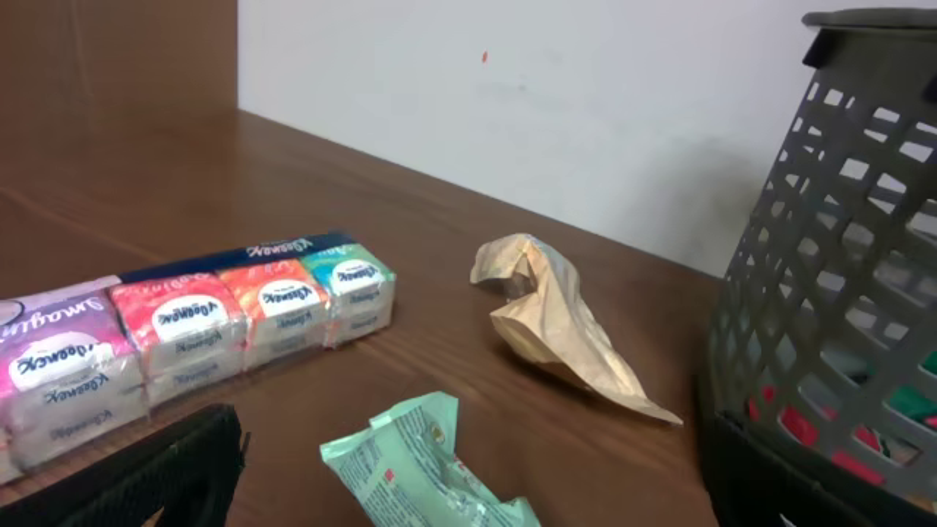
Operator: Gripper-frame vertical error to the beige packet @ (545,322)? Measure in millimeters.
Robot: down 117 millimeters
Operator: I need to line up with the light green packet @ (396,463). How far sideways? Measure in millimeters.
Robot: left 37 millimeters
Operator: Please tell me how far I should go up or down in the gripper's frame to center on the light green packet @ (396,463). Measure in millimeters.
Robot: down 120 millimeters
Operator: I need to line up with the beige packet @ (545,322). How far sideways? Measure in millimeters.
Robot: right 53 millimeters
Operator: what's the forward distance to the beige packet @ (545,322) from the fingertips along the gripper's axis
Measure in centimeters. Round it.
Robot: 22 centimeters
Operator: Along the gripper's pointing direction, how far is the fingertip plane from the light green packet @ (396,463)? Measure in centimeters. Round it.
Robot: 10 centimeters
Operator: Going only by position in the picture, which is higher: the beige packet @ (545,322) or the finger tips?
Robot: the beige packet @ (545,322)
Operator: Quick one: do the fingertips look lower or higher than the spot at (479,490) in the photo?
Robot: higher
